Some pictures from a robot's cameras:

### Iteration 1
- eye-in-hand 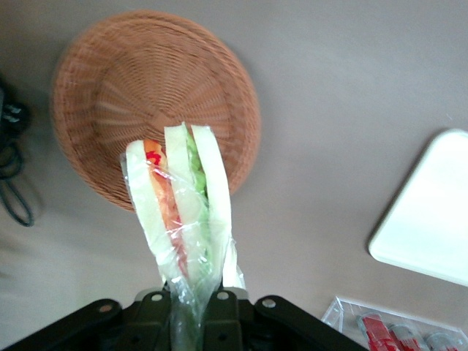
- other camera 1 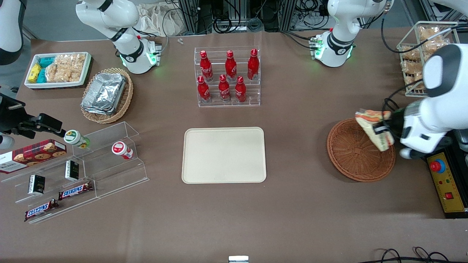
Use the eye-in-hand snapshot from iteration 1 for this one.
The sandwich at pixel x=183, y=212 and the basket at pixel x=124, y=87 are 36.3 cm apart.
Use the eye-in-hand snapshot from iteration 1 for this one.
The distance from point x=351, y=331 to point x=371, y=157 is 41.4 cm.

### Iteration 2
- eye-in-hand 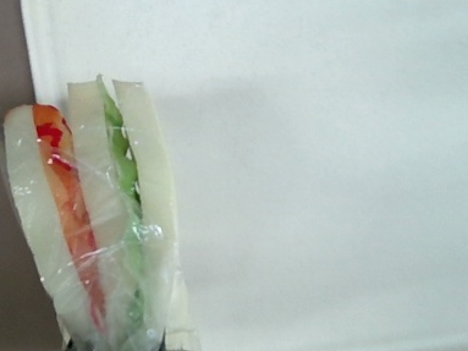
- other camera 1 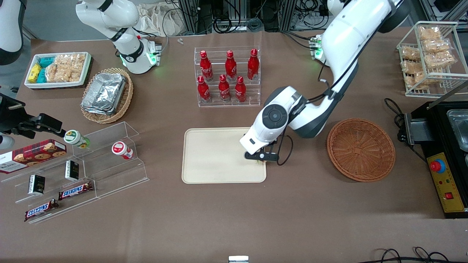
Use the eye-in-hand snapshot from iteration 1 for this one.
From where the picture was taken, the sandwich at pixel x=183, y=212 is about 12.8 cm away.
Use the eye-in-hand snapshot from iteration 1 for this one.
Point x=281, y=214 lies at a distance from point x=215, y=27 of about 32.4 cm.
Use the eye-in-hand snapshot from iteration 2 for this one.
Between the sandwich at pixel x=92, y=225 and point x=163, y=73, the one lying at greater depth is point x=163, y=73.
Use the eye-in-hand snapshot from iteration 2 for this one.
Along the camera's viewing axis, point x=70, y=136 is 14.2 cm out.
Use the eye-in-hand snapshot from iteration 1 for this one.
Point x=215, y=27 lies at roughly 40.1 cm from the camera.
